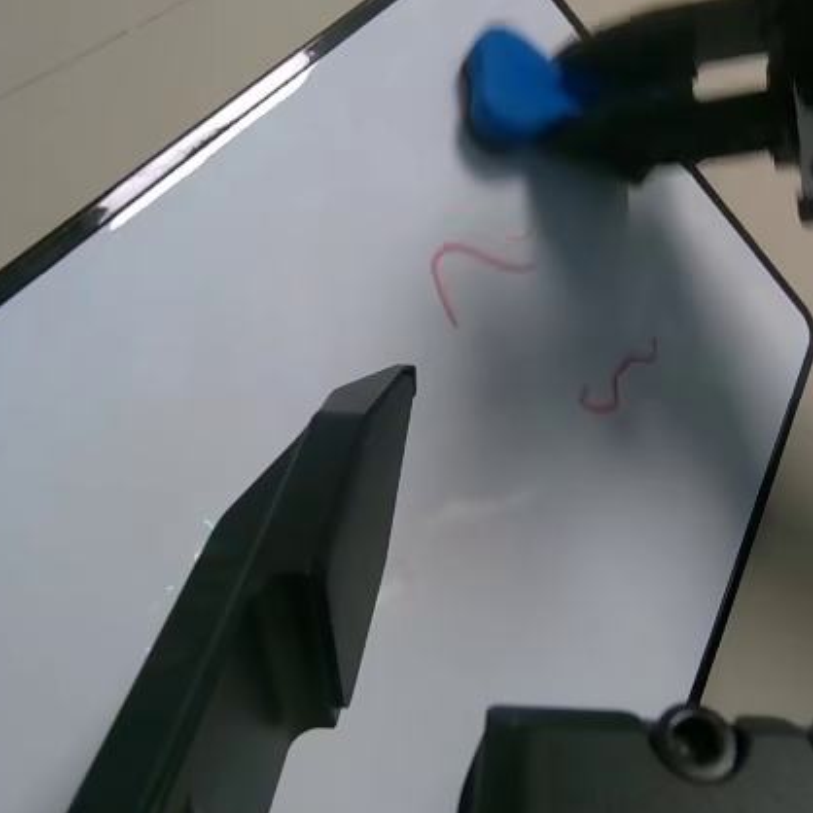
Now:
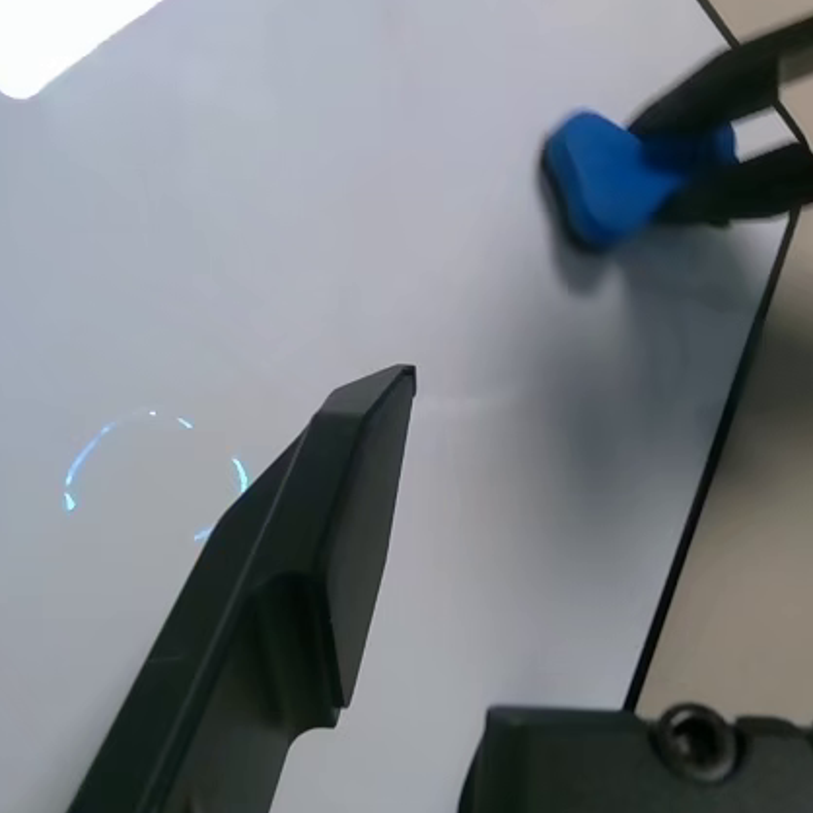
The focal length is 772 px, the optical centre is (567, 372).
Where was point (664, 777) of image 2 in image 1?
on the gripper
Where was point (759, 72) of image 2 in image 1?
moved
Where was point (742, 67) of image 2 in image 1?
moved
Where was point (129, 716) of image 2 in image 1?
on the gripper
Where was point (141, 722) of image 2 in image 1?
on the gripper
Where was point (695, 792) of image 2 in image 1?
on the gripper
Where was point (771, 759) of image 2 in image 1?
on the gripper
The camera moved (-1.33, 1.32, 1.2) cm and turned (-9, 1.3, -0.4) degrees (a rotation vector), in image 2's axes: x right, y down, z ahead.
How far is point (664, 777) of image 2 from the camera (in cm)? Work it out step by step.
In image 1: it moves with the camera, so can't triangulate
Estimated depth ≈ 5.6 cm
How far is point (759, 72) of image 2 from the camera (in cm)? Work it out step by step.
In image 1: it moved, so can't triangulate
Estimated depth ≈ 22.8 cm
